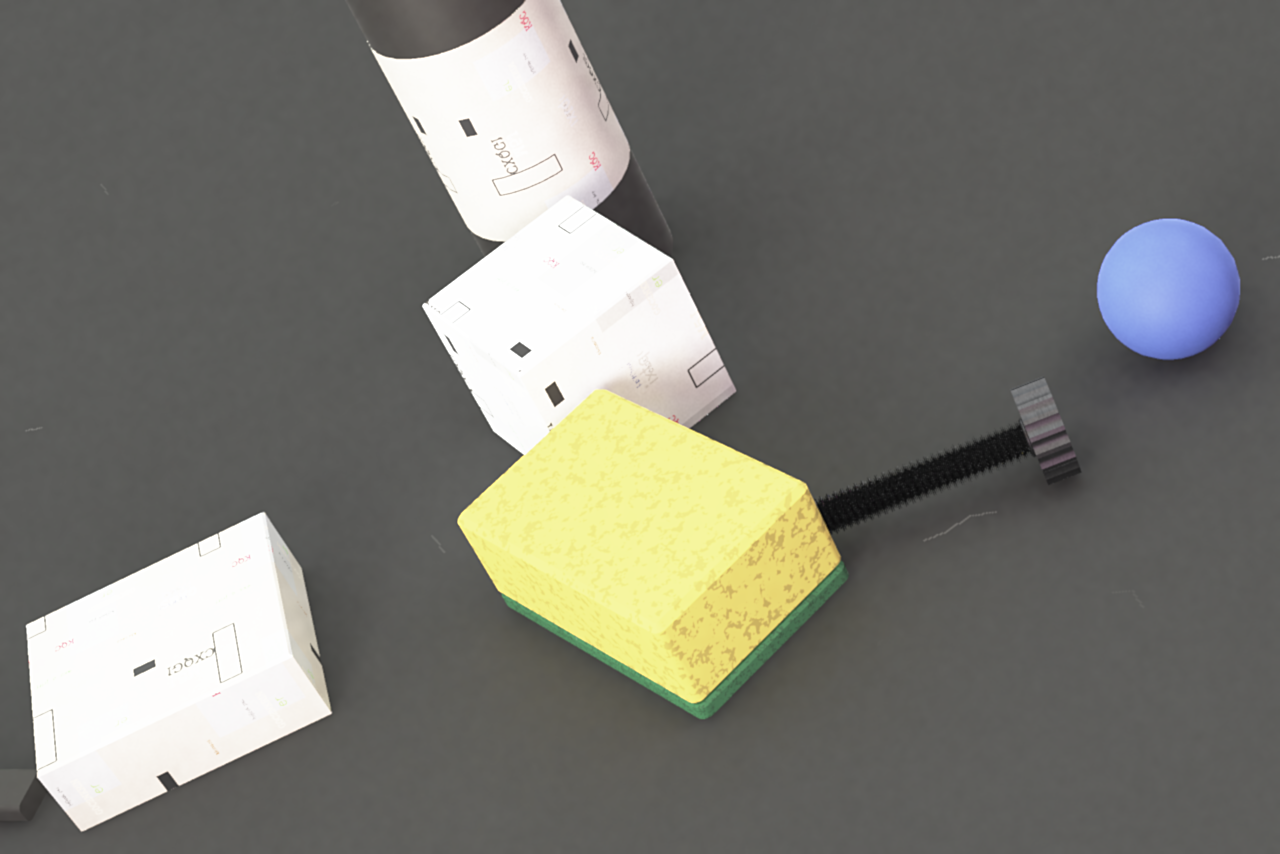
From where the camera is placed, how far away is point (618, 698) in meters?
0.748

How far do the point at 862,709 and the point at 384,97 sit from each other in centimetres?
42.1

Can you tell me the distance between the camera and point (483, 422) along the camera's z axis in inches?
34.02

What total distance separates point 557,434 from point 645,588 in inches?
3.14

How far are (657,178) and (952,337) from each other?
16.2 centimetres

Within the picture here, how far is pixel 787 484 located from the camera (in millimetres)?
726

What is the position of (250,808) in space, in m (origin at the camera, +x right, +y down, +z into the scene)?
(-0.113, 0.111, 0.772)

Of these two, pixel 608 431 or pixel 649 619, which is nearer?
pixel 649 619

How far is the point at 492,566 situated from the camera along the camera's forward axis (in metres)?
0.775

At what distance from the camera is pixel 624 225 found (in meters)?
0.867

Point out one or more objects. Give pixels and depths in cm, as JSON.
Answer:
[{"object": "box", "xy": [173, 672], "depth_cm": 78.6}]

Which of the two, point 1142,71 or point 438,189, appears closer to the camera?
point 1142,71

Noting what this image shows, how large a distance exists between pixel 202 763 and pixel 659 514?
16.3cm

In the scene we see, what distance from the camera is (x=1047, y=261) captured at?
0.815 metres

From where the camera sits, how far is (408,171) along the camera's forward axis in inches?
39.13

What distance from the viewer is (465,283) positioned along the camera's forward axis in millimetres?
822

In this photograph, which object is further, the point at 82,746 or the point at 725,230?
the point at 725,230

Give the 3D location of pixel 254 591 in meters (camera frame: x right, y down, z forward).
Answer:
(-0.116, 0.050, 0.799)
